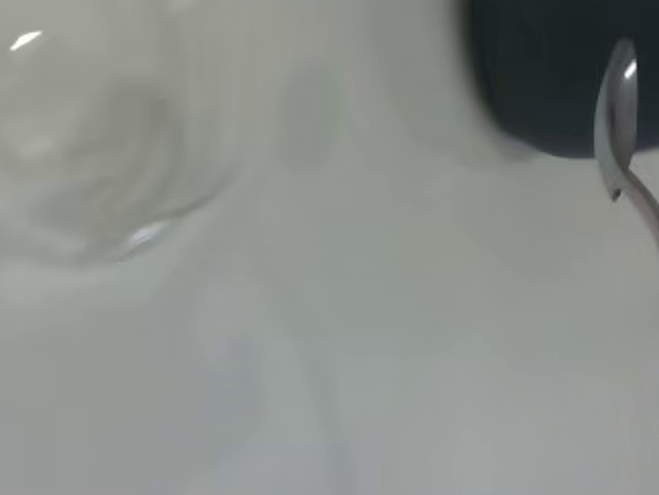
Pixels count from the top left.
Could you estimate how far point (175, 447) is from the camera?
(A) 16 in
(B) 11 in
(B)
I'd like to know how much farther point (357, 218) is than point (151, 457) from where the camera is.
3 in
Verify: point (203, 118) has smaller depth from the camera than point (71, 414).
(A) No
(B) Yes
(A)
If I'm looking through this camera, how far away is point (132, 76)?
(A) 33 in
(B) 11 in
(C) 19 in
(B)
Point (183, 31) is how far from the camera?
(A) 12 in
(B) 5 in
(A)
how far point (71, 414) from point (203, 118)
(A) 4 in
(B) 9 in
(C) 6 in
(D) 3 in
(D)
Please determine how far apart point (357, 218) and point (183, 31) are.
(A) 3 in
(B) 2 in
(A)
